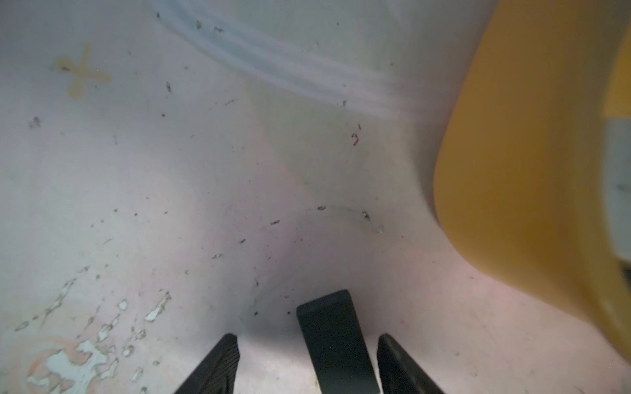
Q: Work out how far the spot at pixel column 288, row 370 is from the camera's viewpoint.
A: ~4.1 inches
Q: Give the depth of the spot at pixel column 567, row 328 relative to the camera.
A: ~4.2 inches
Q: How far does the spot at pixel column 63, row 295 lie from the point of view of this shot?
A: ~4.0 inches
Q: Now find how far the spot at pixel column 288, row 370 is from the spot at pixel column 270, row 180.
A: ~3.3 inches
